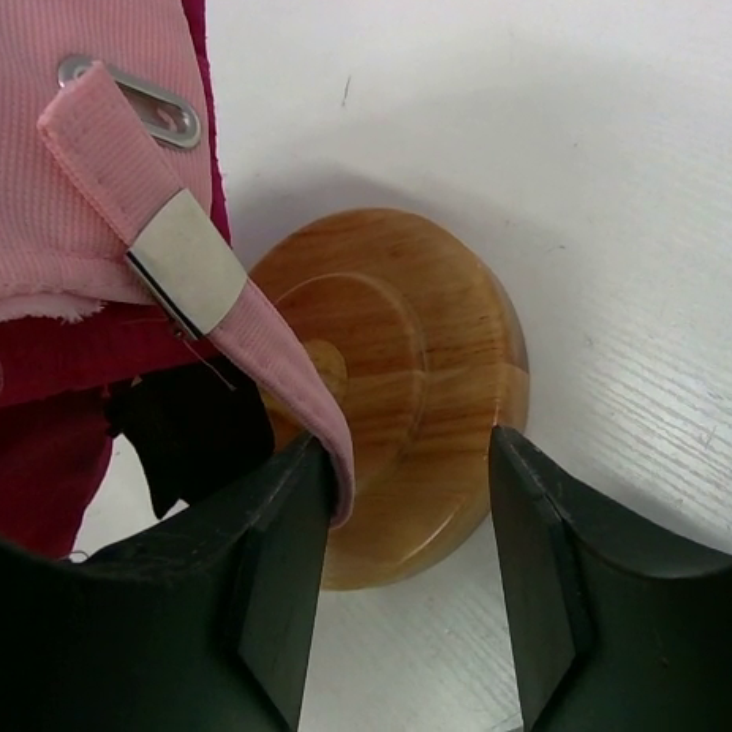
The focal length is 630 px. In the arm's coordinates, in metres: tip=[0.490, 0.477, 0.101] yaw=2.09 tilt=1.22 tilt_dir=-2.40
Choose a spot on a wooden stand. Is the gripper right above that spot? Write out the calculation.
Wooden stand: at (407, 328)
Going straight down, the gripper lands at: (400, 428)
Gap right in the image ≈ -0.036 m
Gap up in the image ≈ 0.050 m
Image right, in the arm's axes = (cos(yaw), sin(yaw)) = (cos(2.09), sin(2.09)) = (-0.496, 0.868)
Image up, in the arm's axes = (-sin(yaw), cos(yaw)) = (-0.868, -0.496)
Move = gap right × image right + gap up × image up = -0.036 × (-0.496, 0.868) + 0.050 × (-0.868, -0.496) = (-0.026, -0.056) m
Target = tip + move = (0.490, 0.477) + (-0.026, -0.056) = (0.464, 0.421) m
Distance to move = √((-0.026)² + (-0.056)²) = 0.062 m
Lined up (within 0.02 m)? 0.062 ≥ 0.02, so no
